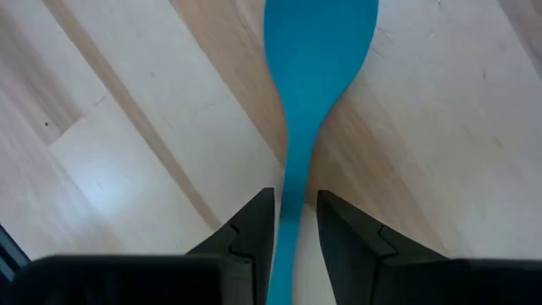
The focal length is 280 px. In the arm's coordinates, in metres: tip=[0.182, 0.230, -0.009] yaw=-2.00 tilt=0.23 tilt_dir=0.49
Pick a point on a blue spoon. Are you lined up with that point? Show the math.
Blue spoon: pixel (318, 58)
Spot straight below the gripper: (298, 201)
Gap right in the picture ≈ 0.005 m
Gap up in the picture ≈ 0.053 m
Picture right, in the arm's axes = (cos(yaw), sin(yaw)) = (cos(-2.00), sin(-2.00)) = (-0.416, -0.909)
Picture up, in the arm's axes = (-sin(yaw), cos(yaw)) = (0.909, -0.416)
Move = gap right × picture right + gap up × picture up = 0.005 × (-0.416, -0.909) + 0.053 × (0.909, -0.416) = (0.046, -0.027) m
Goal = tip + move = (0.182, 0.230) + (0.046, -0.027) = (0.228, 0.203) m
Length of the move = √(0.046² + (-0.027)²) = 0.053 m
Lined up (within 0.02 m)? 0.053 ≥ 0.02, so no
